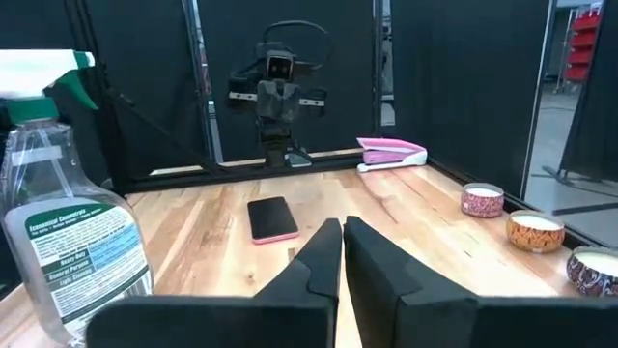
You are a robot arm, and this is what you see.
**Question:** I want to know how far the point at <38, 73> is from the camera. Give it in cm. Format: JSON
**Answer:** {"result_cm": 25.5}

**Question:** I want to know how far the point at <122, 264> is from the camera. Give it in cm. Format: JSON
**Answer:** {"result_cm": 32.4}

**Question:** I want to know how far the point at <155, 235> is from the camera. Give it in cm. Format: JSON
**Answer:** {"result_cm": 52.4}

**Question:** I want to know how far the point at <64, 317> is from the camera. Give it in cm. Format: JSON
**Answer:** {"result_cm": 28.7}

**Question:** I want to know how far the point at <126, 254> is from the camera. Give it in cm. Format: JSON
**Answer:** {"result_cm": 33.0}

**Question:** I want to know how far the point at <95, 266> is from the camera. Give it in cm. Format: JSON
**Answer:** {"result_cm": 30.0}

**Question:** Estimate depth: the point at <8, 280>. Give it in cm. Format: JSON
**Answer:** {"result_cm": 42.1}

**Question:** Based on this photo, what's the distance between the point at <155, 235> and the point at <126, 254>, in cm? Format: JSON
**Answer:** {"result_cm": 20.6}

